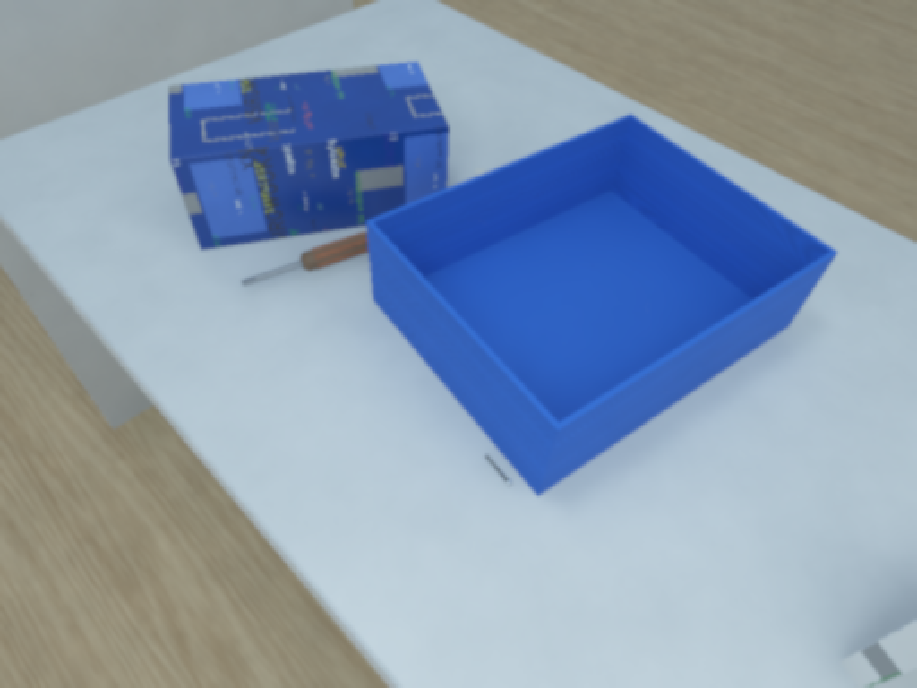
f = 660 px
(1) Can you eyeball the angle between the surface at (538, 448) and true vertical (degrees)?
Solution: 0 deg
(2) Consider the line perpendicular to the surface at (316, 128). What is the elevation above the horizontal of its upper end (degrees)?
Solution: 90 deg
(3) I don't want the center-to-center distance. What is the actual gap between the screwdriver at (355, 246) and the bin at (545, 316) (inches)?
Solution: 1.7 inches
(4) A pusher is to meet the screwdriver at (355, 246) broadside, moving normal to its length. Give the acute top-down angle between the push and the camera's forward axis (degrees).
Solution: 30 deg
